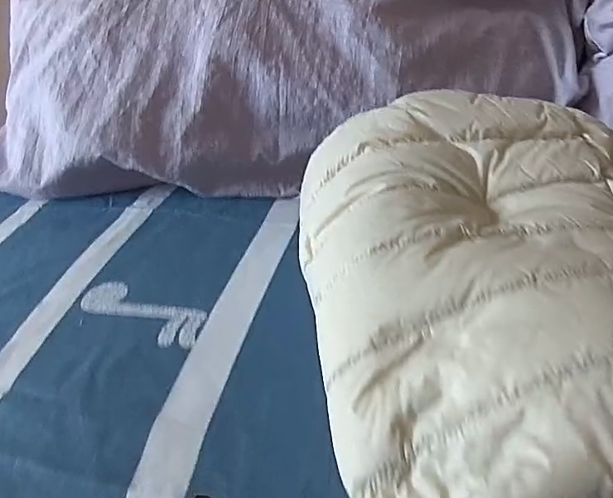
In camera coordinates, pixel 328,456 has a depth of 8.7 in.
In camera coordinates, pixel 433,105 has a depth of 12.5 in.
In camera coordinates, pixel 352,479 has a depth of 7.1 in.
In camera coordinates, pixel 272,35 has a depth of 15.7 in.
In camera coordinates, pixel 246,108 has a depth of 16.6 in.
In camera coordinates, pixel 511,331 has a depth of 6.9 in.
